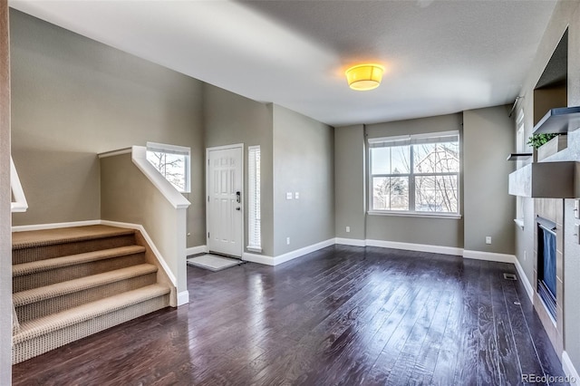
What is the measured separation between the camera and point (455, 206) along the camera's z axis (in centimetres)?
551

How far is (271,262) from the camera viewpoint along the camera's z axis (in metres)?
4.85

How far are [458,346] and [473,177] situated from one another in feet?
11.8

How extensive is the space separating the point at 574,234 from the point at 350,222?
183 inches

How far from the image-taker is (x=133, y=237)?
365 centimetres

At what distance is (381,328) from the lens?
266 centimetres

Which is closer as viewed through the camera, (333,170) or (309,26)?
(309,26)

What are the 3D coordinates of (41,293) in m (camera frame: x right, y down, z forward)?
(-2.09, 0.84, 2.51)

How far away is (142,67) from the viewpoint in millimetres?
4922

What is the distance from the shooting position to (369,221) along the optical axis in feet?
20.7

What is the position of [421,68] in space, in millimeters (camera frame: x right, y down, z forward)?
(1490, -1408, 3377)

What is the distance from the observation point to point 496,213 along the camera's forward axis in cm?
493

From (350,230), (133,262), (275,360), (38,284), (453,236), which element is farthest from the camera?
(350,230)

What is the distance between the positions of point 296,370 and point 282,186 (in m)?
3.27

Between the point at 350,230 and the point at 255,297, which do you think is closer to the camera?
the point at 255,297

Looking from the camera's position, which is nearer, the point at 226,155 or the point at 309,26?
the point at 309,26

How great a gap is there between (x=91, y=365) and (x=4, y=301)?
41.2 inches

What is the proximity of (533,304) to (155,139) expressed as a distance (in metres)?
5.61

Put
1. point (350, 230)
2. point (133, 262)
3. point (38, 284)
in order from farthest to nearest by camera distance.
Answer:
point (350, 230), point (133, 262), point (38, 284)

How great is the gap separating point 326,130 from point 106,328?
201 inches

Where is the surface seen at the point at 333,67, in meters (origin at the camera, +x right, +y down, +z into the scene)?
(0.49, -1.40, 3.32)

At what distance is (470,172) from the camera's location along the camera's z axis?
16.8ft

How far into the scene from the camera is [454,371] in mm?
2039
